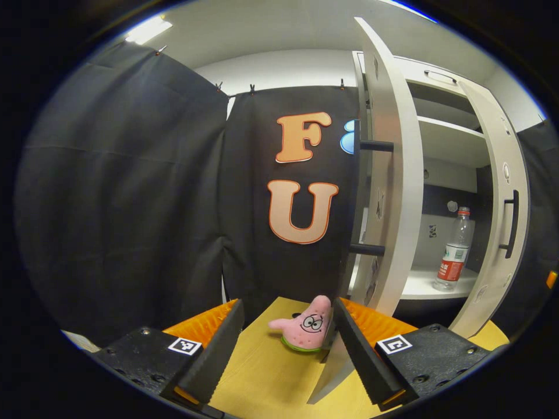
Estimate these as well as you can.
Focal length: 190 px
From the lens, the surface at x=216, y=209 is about 84.0 cm away.
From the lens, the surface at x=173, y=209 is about 64.9 cm away.
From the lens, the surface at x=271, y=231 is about 88.9 cm away.
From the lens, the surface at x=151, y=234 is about 55.5 cm away.
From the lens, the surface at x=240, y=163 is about 90.1 cm away.
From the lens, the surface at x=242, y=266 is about 88.1 cm away.
